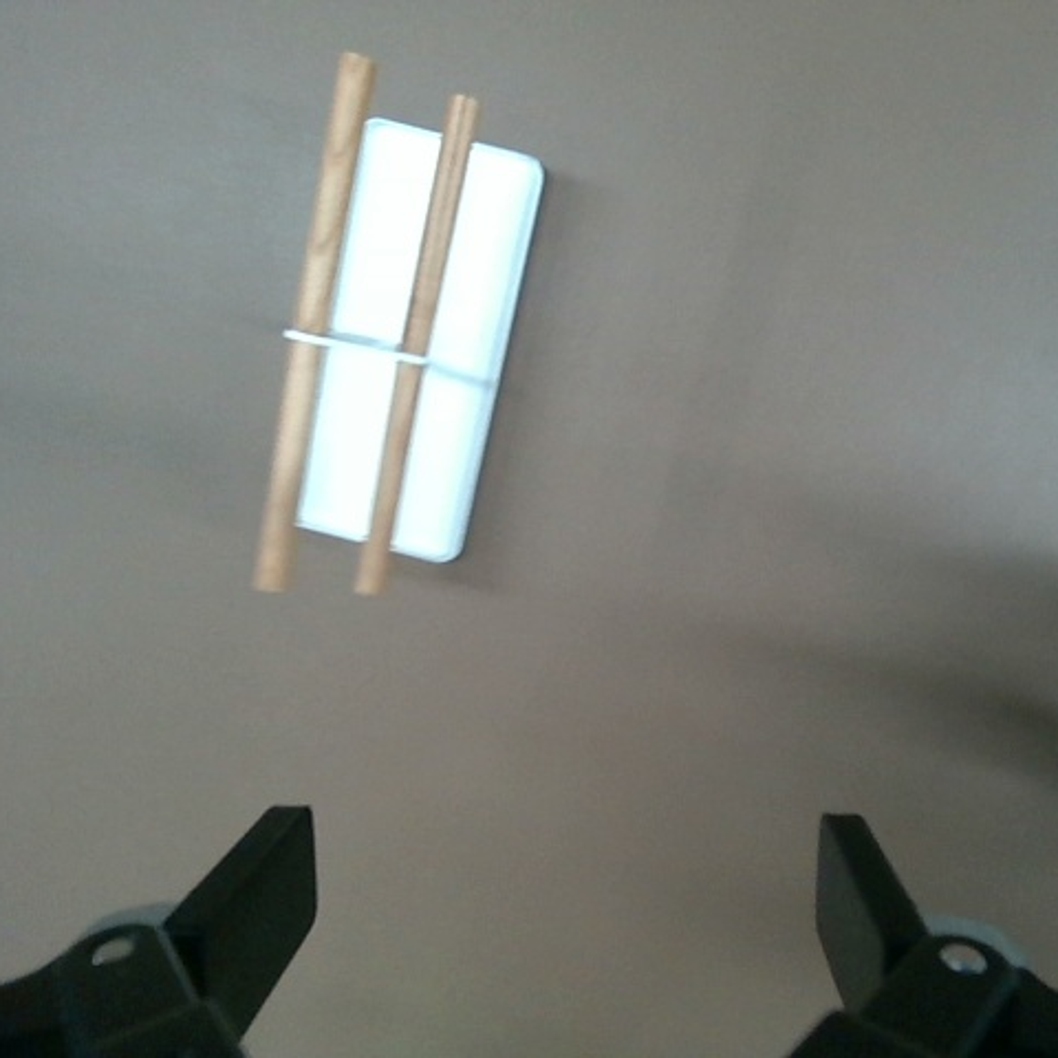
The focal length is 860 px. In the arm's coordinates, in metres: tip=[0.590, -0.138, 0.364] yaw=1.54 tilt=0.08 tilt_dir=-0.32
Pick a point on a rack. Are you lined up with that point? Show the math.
Rack: pixel (406, 331)
Going straight down, the gripper lands at: (618, 544)
Gap right in the picture ≈ -0.095 m
Gap up in the picture ≈ 0.122 m
Picture right, in the arm's axes = (cos(yaw), sin(yaw)) = (cos(1.54), sin(1.54)) = (0.031, 1.000)
Picture up, in the arm's axes = (-sin(yaw), cos(yaw)) = (-1.000, 0.031)
Move = gap right * picture right + gap up * picture up = -0.095 * (0.031, 1.000) + 0.122 * (-1.000, 0.031) = (-0.125, -0.091) m
New position = tip + move = (0.590, -0.138) + (-0.125, -0.091) = (0.465, -0.229) m
Distance to move = sqrt((-0.125)^2 + (-0.091)^2) = 0.155 m
Lined up (within 0.02 m)? 0.155 >= 0.02, so no
